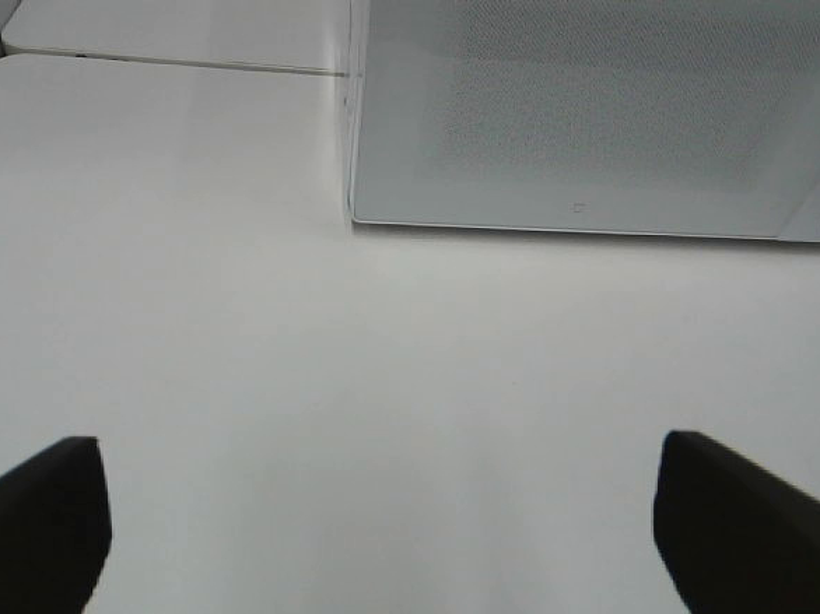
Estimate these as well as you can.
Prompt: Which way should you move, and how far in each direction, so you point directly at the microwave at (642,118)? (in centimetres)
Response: To face the microwave at (642,118) head-on, the hand should translate 16.8 cm to the right and 2.7 cm up.

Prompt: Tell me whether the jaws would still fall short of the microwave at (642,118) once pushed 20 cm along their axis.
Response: yes

